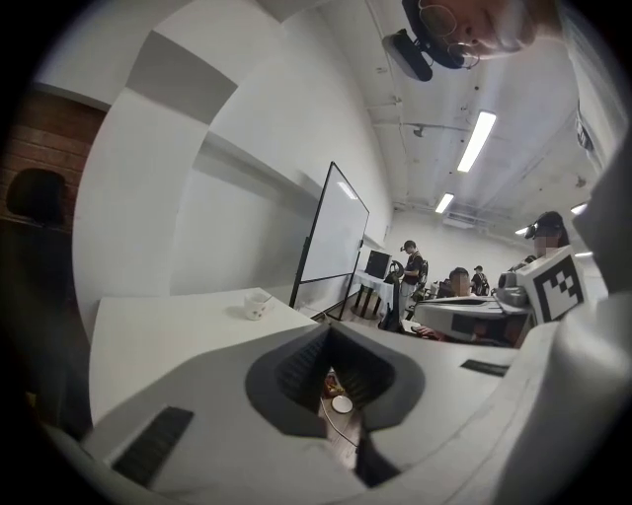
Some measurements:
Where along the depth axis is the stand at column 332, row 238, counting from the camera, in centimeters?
approximately 122.0 centimeters
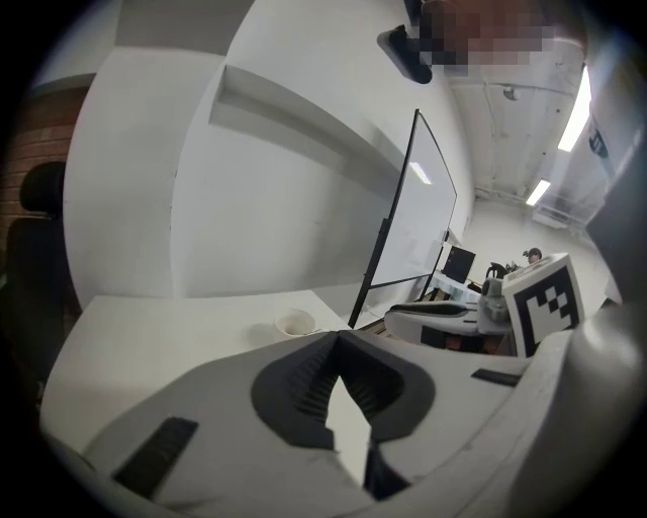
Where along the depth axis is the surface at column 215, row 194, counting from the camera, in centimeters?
approximately 45.7 centimeters
